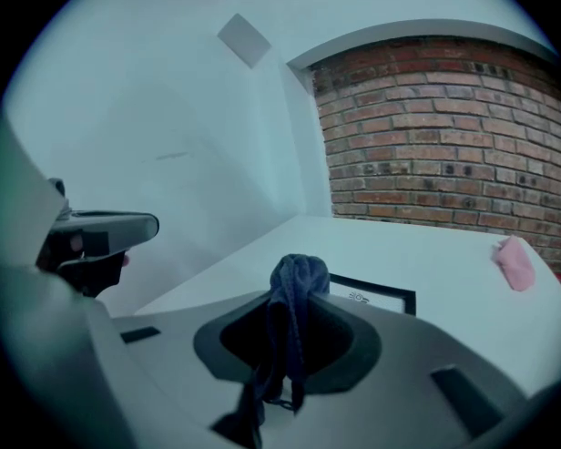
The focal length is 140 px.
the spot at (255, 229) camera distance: 55 centimetres
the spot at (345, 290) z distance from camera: 17 centimetres
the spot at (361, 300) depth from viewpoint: 15 centimetres
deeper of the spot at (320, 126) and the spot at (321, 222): the spot at (320, 126)
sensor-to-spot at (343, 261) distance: 24 centimetres
